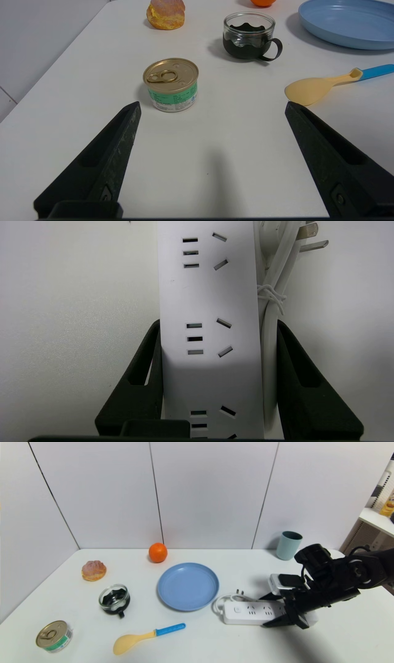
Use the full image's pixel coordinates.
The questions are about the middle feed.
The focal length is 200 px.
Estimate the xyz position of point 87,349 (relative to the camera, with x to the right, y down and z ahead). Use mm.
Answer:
(-72, 10, 129)

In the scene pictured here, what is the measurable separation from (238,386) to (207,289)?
51mm

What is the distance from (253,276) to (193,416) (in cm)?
7.7

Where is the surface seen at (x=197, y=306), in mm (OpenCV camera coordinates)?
(0, -13, 100)

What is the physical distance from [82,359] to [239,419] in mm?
103

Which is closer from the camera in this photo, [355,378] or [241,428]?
[241,428]

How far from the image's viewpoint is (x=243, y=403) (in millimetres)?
98

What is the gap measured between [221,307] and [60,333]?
10.5cm

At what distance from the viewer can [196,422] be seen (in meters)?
0.099

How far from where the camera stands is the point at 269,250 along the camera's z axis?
0.376ft

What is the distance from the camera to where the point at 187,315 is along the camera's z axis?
10.0cm

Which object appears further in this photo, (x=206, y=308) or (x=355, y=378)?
(x=355, y=378)

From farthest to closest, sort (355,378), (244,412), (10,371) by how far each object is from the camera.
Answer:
1. (355,378)
2. (10,371)
3. (244,412)

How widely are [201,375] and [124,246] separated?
0.100m

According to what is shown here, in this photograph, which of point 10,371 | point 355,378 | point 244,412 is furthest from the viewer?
point 355,378

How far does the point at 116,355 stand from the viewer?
13.1cm

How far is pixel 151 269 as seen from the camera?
5.29 inches

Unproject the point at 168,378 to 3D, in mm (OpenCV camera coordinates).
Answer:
(-15, 23, 100)

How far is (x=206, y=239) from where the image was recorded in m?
0.101

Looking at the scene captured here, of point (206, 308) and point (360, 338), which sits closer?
point (206, 308)

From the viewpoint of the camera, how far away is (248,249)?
0.329 feet

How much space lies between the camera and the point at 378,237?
152mm
